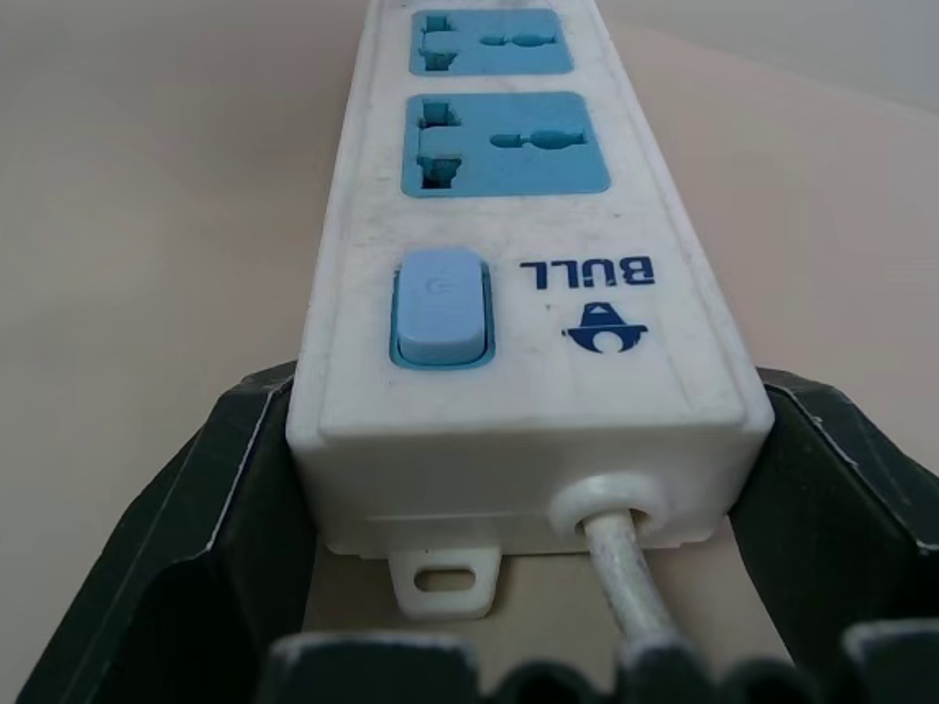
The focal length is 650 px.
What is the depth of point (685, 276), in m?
0.09
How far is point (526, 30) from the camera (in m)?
0.14
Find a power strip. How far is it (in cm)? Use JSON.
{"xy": [526, 366], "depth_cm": 7.6}
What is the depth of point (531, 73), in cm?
13.0
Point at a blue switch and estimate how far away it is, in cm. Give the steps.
Position in the image: (442, 281)
Edges: (396, 307), (486, 307)
Span in the image = 486 − 396 = 90 px
True span ≈ 1.1 cm
Distance from the camera = focal length × true span / span in the image = 650 × 1.1 / 90 = 7.9 cm
